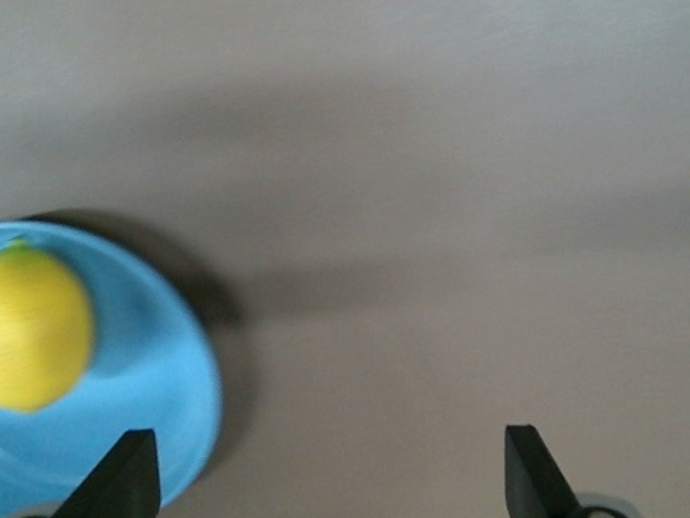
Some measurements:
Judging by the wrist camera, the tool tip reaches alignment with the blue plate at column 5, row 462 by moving down.
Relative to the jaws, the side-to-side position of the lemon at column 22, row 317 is 164 mm left.
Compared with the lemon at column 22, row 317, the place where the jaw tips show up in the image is lower.
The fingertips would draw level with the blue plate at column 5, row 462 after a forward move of 194 mm.
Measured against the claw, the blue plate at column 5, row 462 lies left.
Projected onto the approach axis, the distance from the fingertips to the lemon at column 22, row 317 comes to 131 mm.
